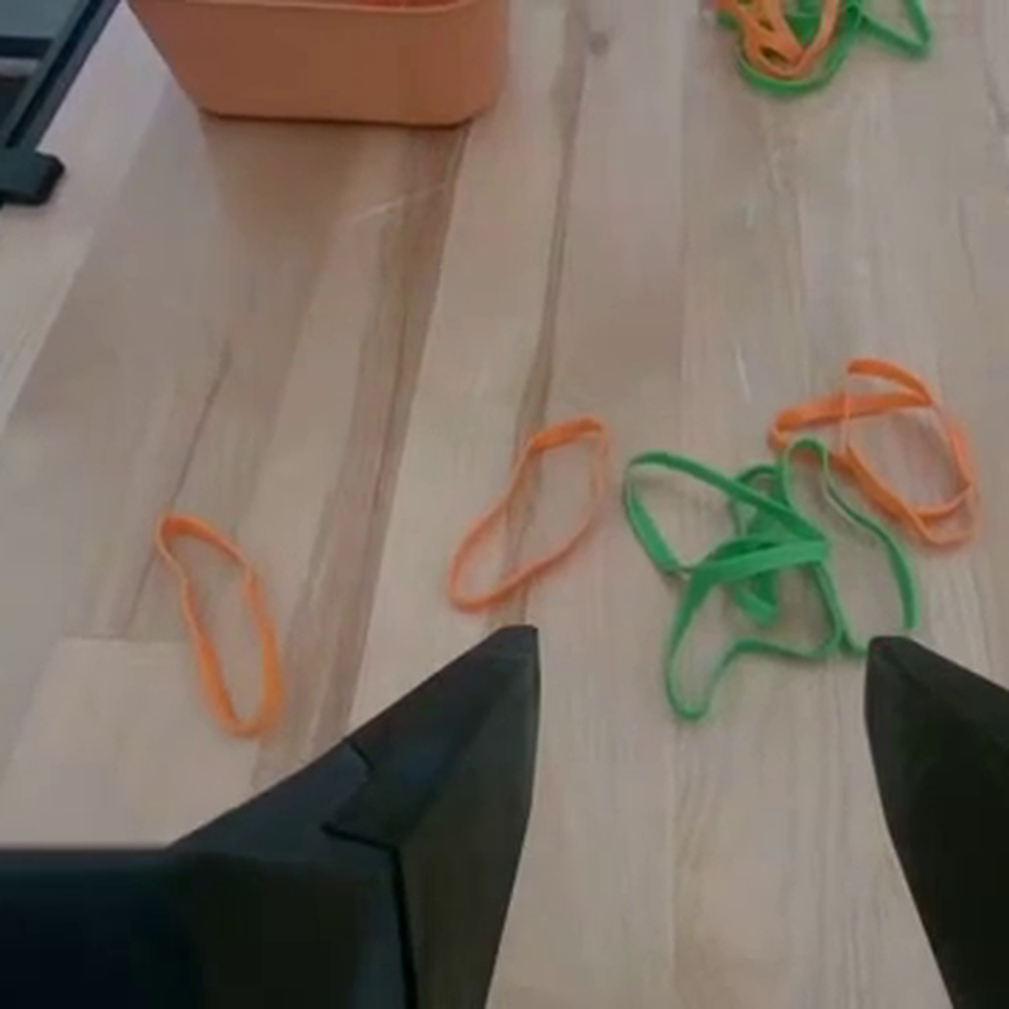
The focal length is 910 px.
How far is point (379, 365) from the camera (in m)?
0.326
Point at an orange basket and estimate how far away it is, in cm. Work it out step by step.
Location: (376, 60)
Endpoints: (169, 63), (505, 63)
Size in pixels = 505 - 169 = 336 px
Actual size ≈ 13.6 cm
Depth = focal length * actual size / size in pixels = 910 * 13.6 / 336 = 36.8 cm
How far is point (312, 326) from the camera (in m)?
0.334
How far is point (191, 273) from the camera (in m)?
0.347
